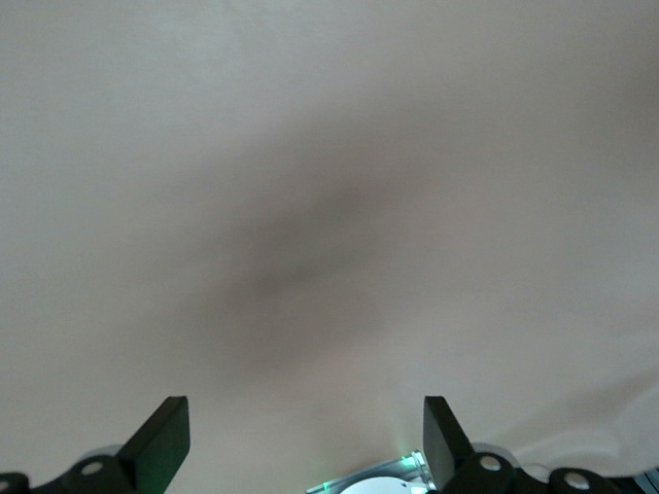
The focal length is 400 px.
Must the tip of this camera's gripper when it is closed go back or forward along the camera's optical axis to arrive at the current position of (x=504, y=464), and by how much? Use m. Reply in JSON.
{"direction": "back", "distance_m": 0.062}

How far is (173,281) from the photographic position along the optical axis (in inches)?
18.03

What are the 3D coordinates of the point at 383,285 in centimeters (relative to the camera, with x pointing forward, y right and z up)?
(49.8, 6.3, -4.2)

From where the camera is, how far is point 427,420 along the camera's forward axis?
5.65 inches

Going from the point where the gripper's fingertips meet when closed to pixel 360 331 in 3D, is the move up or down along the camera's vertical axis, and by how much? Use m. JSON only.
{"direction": "down", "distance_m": 0.043}

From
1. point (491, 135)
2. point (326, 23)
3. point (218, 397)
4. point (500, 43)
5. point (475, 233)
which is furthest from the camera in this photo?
point (218, 397)

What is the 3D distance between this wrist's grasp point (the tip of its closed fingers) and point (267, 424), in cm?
45.3

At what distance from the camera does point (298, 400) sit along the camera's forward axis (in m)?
0.558

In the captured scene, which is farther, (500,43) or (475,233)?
(475,233)

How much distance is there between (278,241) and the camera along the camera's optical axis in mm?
455

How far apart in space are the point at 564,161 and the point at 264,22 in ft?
1.189

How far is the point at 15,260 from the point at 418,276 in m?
0.453

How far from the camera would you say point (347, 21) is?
373 millimetres

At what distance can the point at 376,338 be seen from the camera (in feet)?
1.741

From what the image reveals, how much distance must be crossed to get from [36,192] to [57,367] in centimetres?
22.3

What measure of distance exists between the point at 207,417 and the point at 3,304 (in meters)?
0.279

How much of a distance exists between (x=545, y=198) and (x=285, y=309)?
0.342m

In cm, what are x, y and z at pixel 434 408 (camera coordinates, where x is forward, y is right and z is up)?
(13.7, 3.5, -5.4)

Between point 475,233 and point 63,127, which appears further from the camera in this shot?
point 475,233

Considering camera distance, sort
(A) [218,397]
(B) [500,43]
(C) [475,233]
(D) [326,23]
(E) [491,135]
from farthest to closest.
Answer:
(A) [218,397], (C) [475,233], (E) [491,135], (B) [500,43], (D) [326,23]

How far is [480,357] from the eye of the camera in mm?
570

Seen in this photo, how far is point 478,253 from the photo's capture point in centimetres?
49.7

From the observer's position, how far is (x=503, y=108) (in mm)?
426

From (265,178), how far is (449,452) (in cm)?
35.4

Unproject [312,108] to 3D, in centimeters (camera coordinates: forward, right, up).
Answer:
(40.1, -2.0, 14.4)

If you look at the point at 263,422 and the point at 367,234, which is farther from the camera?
the point at 263,422

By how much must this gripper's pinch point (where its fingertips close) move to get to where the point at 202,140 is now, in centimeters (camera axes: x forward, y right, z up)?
(23.4, -12.0, 17.4)
